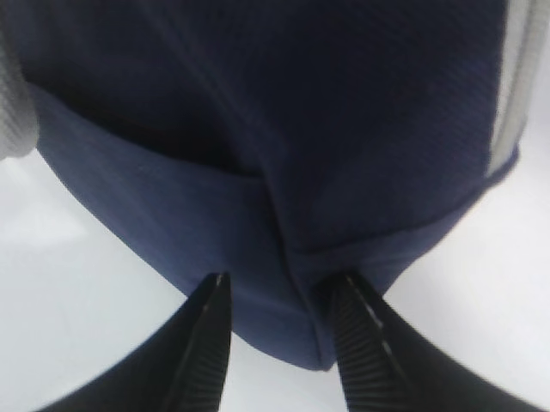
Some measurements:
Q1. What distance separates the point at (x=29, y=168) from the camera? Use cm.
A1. 28.9

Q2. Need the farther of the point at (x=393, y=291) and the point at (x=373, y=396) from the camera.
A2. point at (x=393, y=291)

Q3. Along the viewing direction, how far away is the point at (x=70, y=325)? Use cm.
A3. 24.6

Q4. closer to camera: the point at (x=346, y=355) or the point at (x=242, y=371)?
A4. point at (x=346, y=355)

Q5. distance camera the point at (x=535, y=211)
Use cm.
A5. 27.2

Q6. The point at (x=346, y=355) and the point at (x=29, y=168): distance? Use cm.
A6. 26.7

